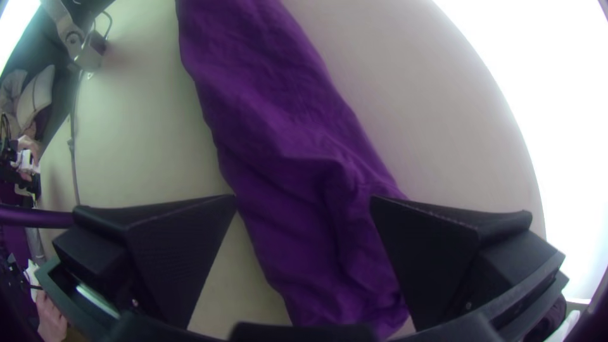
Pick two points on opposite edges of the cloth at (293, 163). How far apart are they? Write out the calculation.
Real span: about 13.7 cm
Edges: (233, 189), (364, 133)
Span in the image = sqrt((364 - 233)^2 + (189 - 133)^2) = 142 px
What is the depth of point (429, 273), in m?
0.054
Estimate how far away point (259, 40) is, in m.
0.227
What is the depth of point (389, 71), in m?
0.255
